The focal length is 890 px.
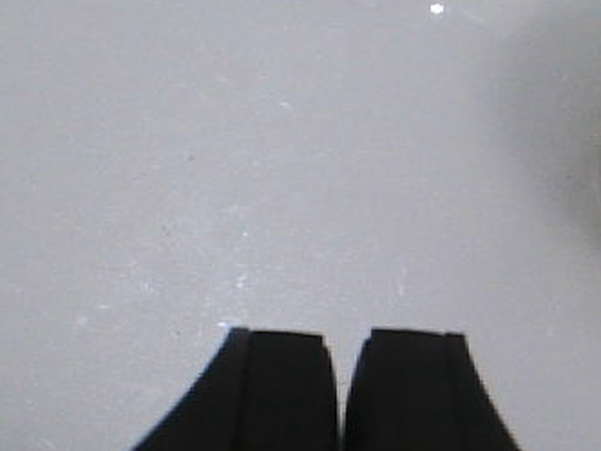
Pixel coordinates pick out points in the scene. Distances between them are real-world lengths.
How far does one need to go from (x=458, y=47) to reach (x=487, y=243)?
140 mm

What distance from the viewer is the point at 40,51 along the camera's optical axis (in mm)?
471

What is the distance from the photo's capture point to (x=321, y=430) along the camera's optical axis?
94mm

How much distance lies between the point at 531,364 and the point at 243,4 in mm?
265

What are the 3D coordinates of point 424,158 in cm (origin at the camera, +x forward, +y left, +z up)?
(43.5, -6.1, 3.3)

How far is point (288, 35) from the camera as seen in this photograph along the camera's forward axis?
490mm

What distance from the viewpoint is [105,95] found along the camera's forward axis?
452 mm

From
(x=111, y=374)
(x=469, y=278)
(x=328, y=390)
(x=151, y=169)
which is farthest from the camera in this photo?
(x=151, y=169)

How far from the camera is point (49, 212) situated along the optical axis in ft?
1.318

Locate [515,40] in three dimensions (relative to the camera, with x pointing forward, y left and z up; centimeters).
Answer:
(49.9, -12.2, 10.5)

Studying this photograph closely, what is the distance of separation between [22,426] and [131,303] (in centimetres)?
6.4

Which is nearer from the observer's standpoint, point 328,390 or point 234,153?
point 328,390

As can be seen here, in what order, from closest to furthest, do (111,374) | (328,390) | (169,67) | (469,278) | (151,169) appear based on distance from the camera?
(328,390)
(111,374)
(469,278)
(151,169)
(169,67)

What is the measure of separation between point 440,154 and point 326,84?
75 millimetres

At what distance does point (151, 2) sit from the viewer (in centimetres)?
50.3

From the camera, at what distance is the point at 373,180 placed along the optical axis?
42.4 cm

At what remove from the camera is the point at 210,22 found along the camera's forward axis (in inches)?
19.43

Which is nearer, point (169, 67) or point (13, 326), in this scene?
point (13, 326)

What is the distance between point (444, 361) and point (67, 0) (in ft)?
1.451

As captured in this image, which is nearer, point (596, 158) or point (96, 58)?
point (596, 158)

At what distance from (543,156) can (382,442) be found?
0.371 meters

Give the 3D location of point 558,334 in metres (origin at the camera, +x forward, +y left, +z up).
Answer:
(0.373, -0.109, -0.046)

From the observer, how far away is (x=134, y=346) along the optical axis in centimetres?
36.0
